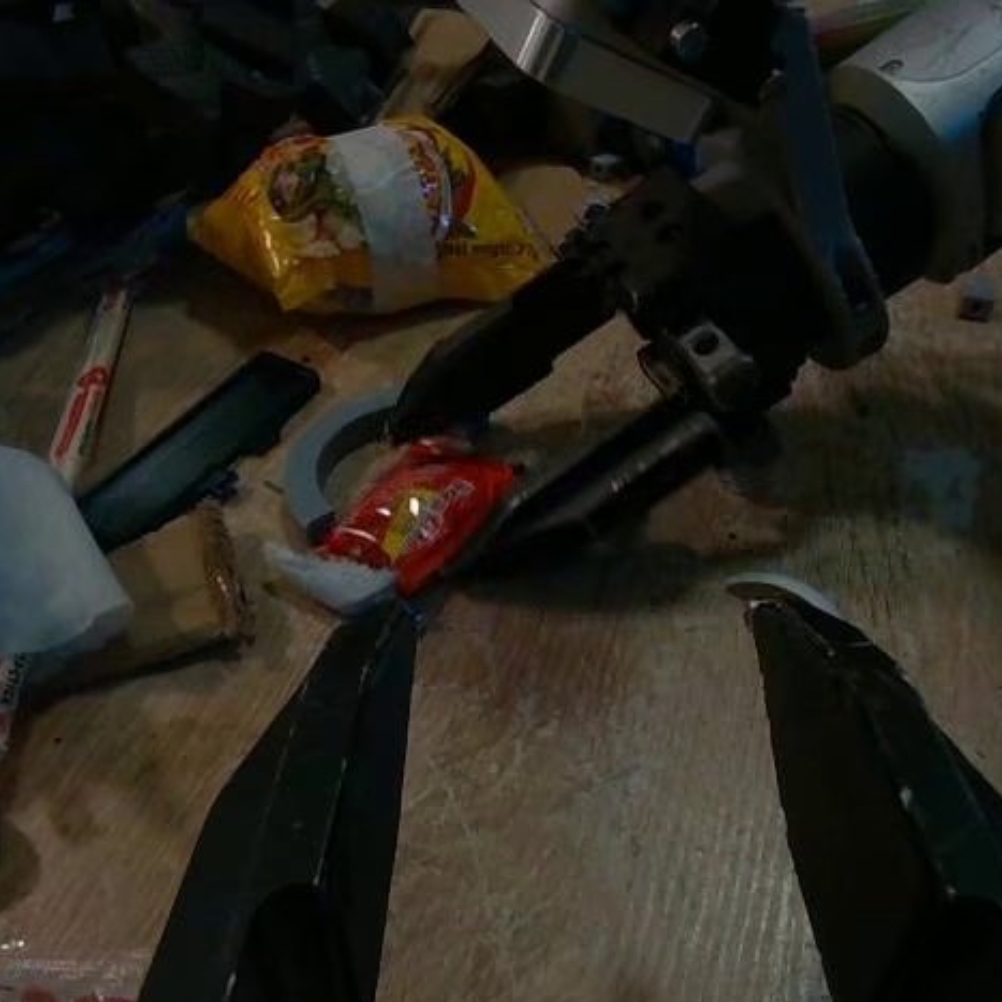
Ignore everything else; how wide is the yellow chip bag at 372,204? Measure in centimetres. 6.3 cm
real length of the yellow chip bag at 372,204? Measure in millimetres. 112 mm
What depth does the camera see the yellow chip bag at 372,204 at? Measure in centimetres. 28.7 cm
